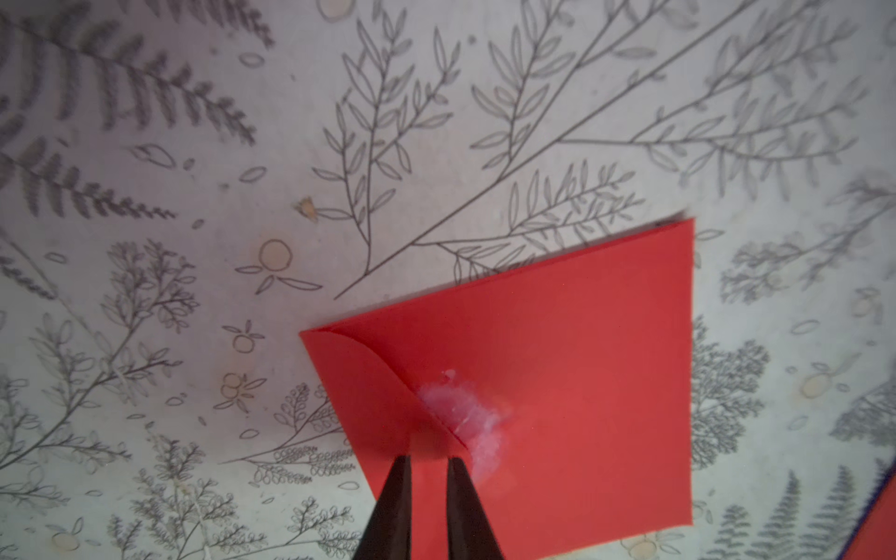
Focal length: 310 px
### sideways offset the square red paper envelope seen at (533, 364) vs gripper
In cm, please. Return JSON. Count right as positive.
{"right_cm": 2.8}

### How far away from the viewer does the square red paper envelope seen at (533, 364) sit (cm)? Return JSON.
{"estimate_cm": 9.2}

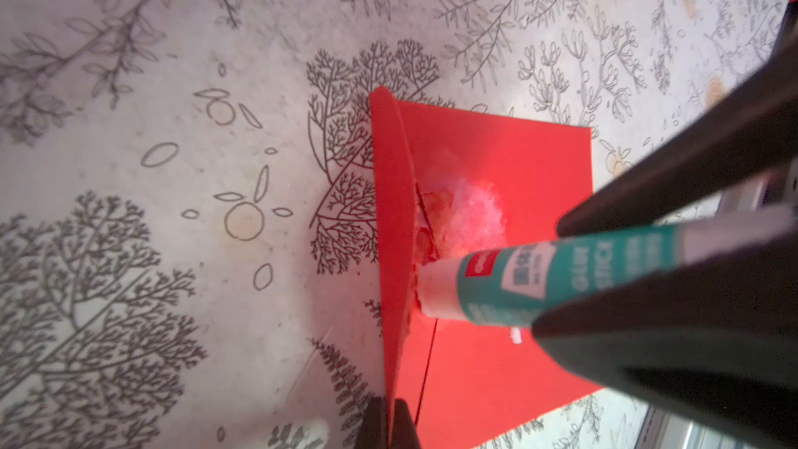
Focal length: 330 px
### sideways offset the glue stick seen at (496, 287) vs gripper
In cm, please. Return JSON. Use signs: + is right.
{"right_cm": 2.1}

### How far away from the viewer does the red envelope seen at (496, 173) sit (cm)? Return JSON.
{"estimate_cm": 12.0}

